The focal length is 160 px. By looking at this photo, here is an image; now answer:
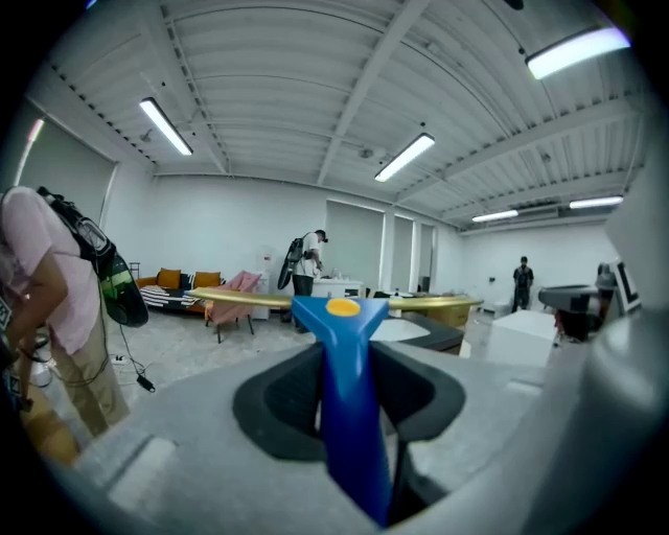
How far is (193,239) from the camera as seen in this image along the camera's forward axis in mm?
2336

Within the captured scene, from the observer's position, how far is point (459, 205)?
3.341 meters

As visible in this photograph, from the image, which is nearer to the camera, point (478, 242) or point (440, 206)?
point (440, 206)

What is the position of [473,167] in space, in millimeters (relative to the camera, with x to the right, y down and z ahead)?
(1918, -1416, 1665)

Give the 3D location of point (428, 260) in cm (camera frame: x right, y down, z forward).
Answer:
(259.5, -13.0, 434.4)

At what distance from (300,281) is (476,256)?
5.295 meters

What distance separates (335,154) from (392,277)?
3024 millimetres

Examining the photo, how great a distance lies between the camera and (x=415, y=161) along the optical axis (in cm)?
212.6

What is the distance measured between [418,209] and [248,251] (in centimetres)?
402.0

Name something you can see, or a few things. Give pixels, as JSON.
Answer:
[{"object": "squeegee", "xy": [342, 315]}]

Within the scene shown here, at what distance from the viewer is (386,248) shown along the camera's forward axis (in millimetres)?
3712

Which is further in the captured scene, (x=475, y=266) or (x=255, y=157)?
(x=475, y=266)

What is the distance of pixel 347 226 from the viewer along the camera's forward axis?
11.398ft

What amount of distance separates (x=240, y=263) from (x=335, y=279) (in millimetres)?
1830

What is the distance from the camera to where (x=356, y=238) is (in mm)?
3560

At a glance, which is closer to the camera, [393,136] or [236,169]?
[393,136]

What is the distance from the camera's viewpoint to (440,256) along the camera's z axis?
13.950 ft

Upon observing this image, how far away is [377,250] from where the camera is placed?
12.343 feet
